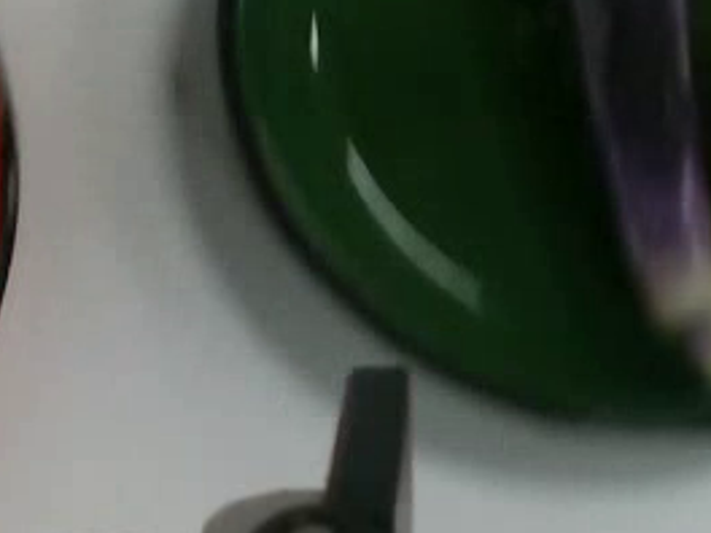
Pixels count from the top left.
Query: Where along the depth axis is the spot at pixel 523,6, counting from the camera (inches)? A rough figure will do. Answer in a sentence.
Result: In this image, the depth of the spot at pixel 523,6 is roughly 18 in.
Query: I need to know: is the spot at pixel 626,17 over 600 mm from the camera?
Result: nope
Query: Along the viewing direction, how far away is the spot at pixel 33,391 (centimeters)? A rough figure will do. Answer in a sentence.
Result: The spot at pixel 33,391 has a depth from the camera of 42 cm.
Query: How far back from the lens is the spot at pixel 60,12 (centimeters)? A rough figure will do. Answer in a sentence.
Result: The spot at pixel 60,12 lies at roughly 45 cm from the camera.
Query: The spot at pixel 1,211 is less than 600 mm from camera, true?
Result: yep
